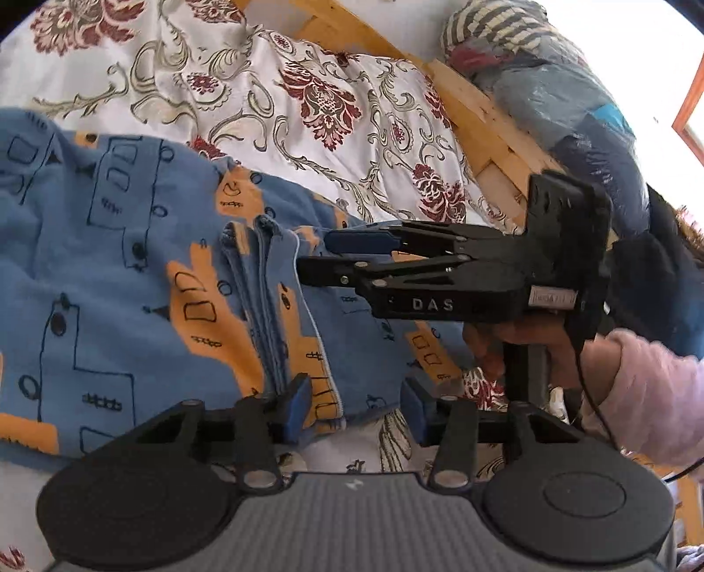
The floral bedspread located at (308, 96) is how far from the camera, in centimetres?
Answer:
Looks like 36.5 centimetres.
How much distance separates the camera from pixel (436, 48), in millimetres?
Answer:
It's 695 millimetres away.
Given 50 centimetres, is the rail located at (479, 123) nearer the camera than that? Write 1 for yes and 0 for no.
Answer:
0
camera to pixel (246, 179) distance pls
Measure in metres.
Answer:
Close to 0.227 metres.
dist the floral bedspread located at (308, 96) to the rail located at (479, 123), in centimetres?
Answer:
Estimated: 48.8 centimetres.
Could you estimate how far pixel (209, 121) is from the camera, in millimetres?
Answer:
241 millimetres from the camera.
